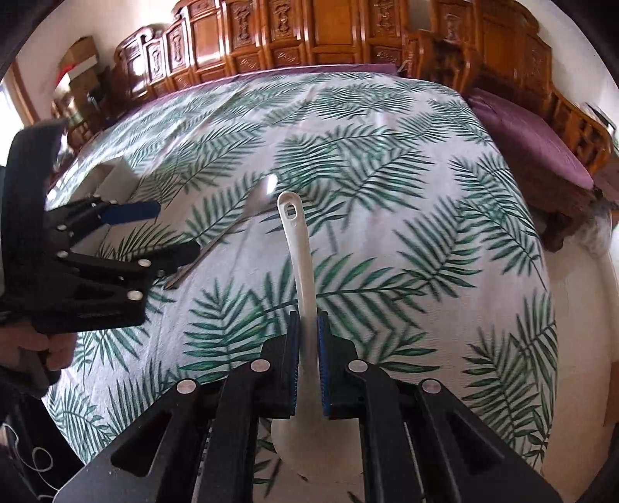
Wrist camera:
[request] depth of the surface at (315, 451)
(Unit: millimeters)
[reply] 97 mm
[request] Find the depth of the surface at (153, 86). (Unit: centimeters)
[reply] 103.2 cm
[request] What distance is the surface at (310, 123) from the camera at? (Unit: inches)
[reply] 11.4 in
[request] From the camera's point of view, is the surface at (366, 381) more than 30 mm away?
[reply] Yes
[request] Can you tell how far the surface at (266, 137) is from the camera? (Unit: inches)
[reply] 11.1 in
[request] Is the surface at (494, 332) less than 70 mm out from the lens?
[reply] No
